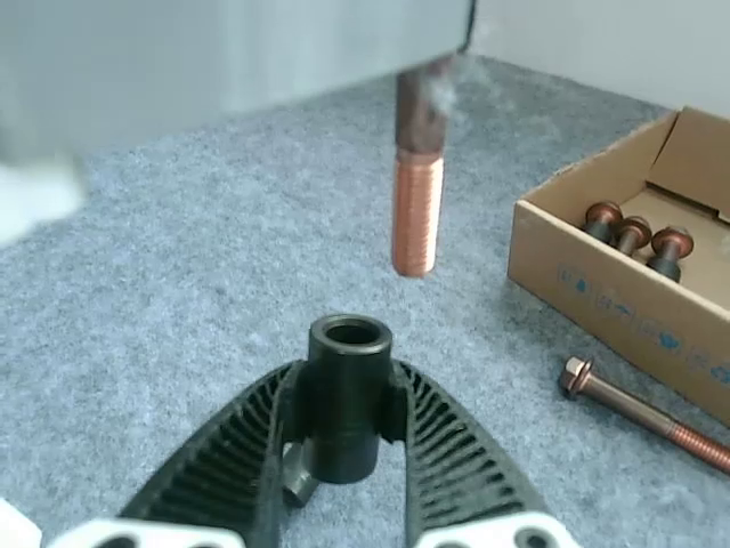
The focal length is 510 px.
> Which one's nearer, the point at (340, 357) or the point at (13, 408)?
point at (340, 357)
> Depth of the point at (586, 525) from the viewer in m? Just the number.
0.192
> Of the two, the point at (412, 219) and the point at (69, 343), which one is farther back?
point at (69, 343)
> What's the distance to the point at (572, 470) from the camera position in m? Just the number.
0.207
